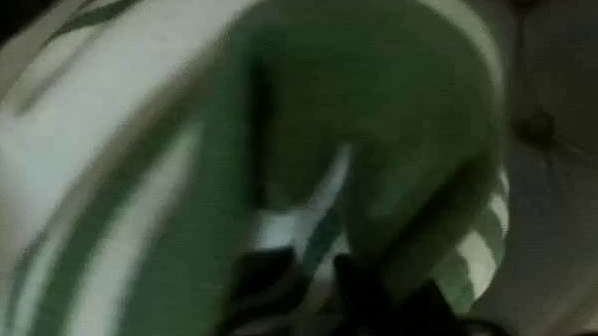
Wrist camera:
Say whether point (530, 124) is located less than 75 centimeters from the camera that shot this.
Yes.
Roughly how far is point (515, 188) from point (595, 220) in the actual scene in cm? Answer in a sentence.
A straight line from point (515, 188) to point (595, 220) would be 6.1 centimeters long.
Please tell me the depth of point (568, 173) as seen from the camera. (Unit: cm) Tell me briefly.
Point (568, 173) is at a depth of 52.6 centimeters.
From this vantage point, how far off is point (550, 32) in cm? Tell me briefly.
Point (550, 32) is at a depth of 58.0 centimeters.
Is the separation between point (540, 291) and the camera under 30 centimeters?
No.
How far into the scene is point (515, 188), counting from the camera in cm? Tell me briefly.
The depth at point (515, 188) is 55.2 centimeters.
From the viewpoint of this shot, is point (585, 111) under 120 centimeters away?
Yes.
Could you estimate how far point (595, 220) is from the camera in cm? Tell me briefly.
Measured from the camera, point (595, 220) is 51.5 centimeters away.
